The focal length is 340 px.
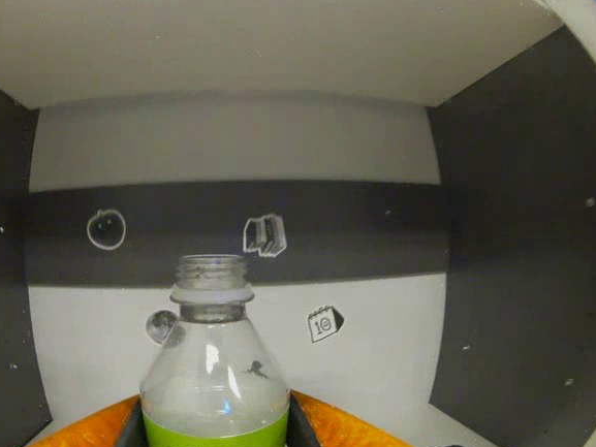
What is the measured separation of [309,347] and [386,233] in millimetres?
164

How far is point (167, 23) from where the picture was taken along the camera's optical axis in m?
0.20

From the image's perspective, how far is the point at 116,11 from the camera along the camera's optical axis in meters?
0.17

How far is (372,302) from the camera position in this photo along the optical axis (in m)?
0.36

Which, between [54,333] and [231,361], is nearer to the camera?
[231,361]

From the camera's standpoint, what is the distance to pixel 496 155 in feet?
0.94

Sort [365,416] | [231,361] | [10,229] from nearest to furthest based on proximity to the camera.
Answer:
[231,361], [10,229], [365,416]

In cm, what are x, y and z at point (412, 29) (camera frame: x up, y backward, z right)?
(18.6, -22.5, 10.8)

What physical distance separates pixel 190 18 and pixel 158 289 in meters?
0.28

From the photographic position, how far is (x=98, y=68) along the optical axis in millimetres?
237

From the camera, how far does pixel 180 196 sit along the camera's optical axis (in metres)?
0.32

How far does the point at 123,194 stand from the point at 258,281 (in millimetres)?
171

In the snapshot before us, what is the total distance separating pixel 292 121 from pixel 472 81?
218 millimetres

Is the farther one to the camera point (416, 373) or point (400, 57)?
point (416, 373)

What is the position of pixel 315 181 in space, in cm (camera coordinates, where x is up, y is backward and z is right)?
(5.1, -35.4, 2.0)

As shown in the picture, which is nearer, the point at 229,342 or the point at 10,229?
the point at 229,342

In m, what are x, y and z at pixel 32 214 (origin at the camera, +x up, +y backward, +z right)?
(0.019, -0.275, -0.279)

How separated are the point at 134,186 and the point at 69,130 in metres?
0.12

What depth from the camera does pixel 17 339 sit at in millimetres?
227

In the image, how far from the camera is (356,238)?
35.8cm

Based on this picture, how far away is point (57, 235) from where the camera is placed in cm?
28.0

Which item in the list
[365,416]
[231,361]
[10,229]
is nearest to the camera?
[231,361]

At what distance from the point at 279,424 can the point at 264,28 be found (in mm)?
291
